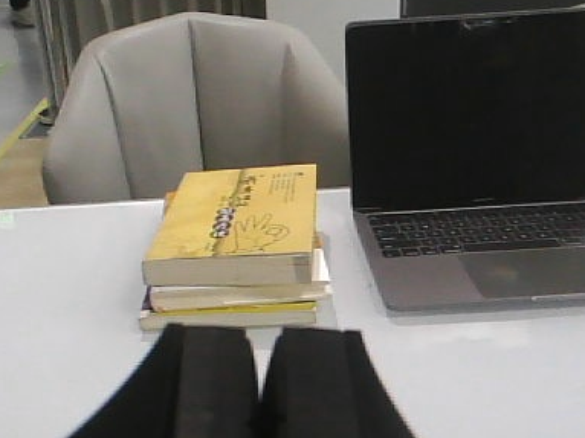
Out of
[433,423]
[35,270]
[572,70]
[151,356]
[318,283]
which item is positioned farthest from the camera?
[572,70]

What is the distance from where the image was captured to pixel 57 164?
104.0cm

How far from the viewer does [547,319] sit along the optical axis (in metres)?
0.643

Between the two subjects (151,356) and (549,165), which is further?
(549,165)

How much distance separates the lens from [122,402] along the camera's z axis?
0.093 meters

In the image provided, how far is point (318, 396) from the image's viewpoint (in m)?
0.096

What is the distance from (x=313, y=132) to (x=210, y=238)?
0.497 metres

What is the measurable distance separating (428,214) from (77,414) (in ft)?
1.439

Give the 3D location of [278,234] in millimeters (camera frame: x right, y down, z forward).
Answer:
(-12, 13, 656)

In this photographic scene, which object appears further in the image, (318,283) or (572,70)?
(572,70)

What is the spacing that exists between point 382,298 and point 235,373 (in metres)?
0.576

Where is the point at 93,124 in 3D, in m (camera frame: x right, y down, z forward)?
(-0.292, -0.139, 1.092)

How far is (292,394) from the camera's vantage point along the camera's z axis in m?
0.096

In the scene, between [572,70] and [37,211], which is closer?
[572,70]

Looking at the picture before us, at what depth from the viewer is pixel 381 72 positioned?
2.626 feet

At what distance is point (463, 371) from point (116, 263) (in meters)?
0.370

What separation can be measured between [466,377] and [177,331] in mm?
498

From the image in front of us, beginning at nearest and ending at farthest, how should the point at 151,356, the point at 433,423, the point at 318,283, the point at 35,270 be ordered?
the point at 151,356 → the point at 433,423 → the point at 318,283 → the point at 35,270

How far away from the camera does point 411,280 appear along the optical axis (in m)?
0.694

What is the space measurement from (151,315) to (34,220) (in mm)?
301

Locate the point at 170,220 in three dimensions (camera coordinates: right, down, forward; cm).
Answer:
(-11.6, 0.1, 70.4)

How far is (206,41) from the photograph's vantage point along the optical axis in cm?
115.6

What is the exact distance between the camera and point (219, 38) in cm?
115.5
